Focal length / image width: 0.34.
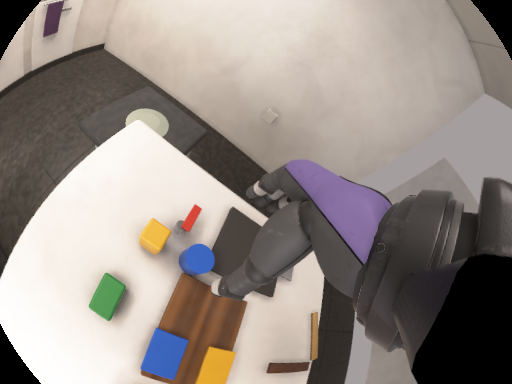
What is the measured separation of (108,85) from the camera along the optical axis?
1.022 m

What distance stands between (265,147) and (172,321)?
1.675 m

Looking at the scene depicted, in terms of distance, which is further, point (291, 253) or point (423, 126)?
point (423, 126)

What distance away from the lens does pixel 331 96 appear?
47.31 inches

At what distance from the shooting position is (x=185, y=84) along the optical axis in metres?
1.405

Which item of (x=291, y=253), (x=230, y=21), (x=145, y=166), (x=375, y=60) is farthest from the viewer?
(x=230, y=21)

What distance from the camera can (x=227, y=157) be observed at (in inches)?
64.41

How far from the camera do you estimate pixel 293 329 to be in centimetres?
34.9

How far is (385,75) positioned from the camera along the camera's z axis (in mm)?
903

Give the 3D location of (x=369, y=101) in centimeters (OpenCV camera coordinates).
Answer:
(96.2, -76.7, 111.1)

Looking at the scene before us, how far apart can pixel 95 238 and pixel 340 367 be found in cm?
267.1

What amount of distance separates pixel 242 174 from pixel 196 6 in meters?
1.717

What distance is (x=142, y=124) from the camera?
1.146 ft

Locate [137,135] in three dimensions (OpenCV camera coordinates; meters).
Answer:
(-0.281, -0.134, 0.330)

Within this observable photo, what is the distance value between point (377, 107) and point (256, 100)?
3.567 feet

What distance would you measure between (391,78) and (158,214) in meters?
1.734

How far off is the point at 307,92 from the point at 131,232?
1.491 m

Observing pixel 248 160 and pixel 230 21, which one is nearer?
pixel 230 21

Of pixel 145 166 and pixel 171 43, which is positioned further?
pixel 171 43

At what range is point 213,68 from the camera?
1255 millimetres

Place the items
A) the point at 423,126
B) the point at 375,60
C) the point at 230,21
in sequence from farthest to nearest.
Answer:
the point at 423,126
the point at 230,21
the point at 375,60

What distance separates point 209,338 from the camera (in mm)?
226

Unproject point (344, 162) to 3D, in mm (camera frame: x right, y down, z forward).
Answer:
(899, -300, 1590)
